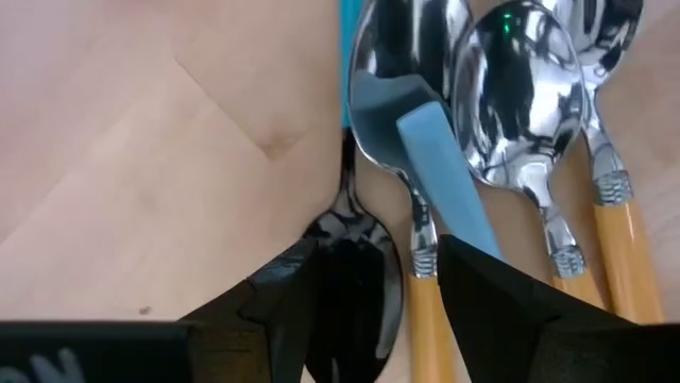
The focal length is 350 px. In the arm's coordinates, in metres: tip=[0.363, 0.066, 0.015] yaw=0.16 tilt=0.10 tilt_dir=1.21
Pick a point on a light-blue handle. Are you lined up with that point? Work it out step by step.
Light-blue handle: at (430, 144)
Where the gripper would land: (371, 245)
Error right in the image ≈ 0.019 m
Error up in the image ≈ 0.033 m
Image right, in the arm's axes = (cos(yaw), sin(yaw)) = (cos(0.16), sin(0.16)) = (0.987, 0.159)
Image up, in the arm's axes = (-sin(yaw), cos(yaw)) = (-0.159, 0.987)
Move = error right × image right + error up × image up = 0.019 × (0.987, 0.159) + 0.033 × (-0.159, 0.987) = (0.014, 0.036) m
Target = tip + move = (0.363, 0.066) + (0.014, 0.036) = (0.377, 0.102) m
Length of the move = √(0.014² + 0.036²) = 0.039 m
Lined up (within 0.02 m)? 0.039 ≥ 0.02, so no
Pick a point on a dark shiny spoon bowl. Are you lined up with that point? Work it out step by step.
Dark shiny spoon bowl: at (357, 320)
Where the gripper would land: (371, 245)
Error right in the image ≈ -0.005 m
Error up in the image ≈ -0.026 m
Image right, in the arm's axes = (cos(yaw), sin(yaw)) = (cos(0.16), sin(0.16)) = (0.987, 0.159)
Image up, in the arm's axes = (-sin(yaw), cos(yaw)) = (-0.159, 0.987)
Move = error right × image right + error up × image up = -0.005 × (0.987, 0.159) + (-0.026) × (-0.159, 0.987) = (-0.001, -0.026) m
Target = tip + move = (0.363, 0.066) + (-0.001, -0.026) = (0.362, 0.040) m
Length of the move = √((-0.001)² + (-0.026)²) = 0.026 m
Lined up (within 0.02 m)? 0.026 ≥ 0.02, so no
